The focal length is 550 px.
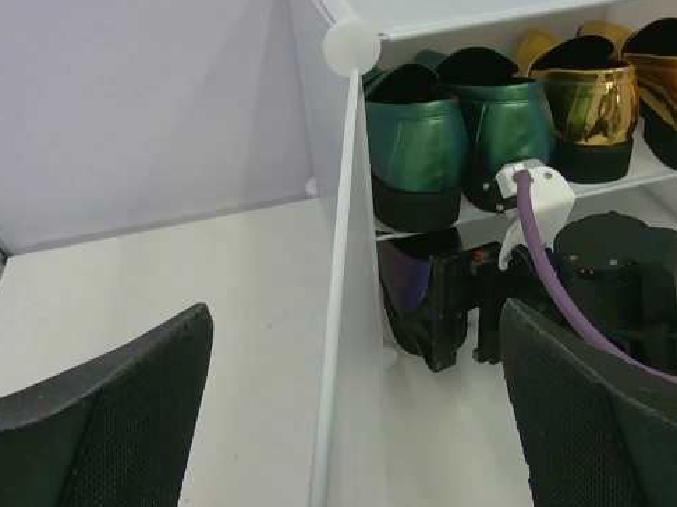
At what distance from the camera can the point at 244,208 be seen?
0.788m

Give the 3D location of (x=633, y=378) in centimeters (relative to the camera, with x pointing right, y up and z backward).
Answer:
(5.0, -2.1, -9.0)

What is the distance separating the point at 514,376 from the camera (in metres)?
0.132

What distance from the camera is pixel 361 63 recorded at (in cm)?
34.2

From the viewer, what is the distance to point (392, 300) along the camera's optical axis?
525 mm

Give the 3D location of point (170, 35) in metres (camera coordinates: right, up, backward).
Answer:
(-0.190, 0.247, -0.617)

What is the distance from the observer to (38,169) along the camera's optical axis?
2.276ft

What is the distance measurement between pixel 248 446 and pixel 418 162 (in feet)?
0.988

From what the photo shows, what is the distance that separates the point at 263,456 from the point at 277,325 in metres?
0.152

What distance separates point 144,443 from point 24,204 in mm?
729

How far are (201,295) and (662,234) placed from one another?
19.63 inches

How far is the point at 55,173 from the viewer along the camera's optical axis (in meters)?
0.702

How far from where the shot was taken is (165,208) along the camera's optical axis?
0.765m

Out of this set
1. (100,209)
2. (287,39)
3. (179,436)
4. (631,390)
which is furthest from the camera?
(100,209)

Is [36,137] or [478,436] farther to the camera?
[36,137]

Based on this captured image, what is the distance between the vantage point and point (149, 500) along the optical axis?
106mm

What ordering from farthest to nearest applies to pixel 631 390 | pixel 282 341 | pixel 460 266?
pixel 282 341 → pixel 460 266 → pixel 631 390

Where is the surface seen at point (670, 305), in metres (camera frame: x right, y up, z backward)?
(0.180, -0.028, -0.287)

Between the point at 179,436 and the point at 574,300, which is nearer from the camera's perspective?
the point at 179,436

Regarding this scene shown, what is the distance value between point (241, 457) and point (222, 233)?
32.1cm

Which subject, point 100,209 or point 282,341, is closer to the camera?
point 282,341

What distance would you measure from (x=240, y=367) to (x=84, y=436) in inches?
19.82

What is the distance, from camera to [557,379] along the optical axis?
102 mm
